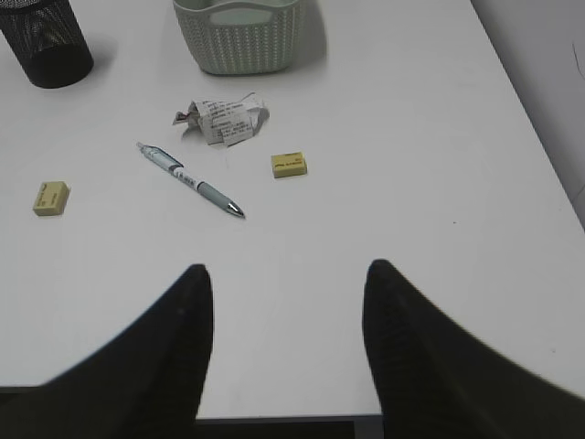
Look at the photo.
Q: Is the eraser at (x=287, y=165) less than 6 inches away from the gripper tips or not?
A: No
Q: How far is it, along the gripper's heading, from the fingertips to the pen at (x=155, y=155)? Roughly is fine.
A: Roughly 13 inches
Q: Which gripper-frame move puts the fingers right at the basket at (x=249, y=37)? Roughly is fine.
A: Left: 1 inch; up: 1 inch; forward: 17 inches
Q: How far should you strafe to line up with the pen? Roughly is fine.
A: Left: 5 inches
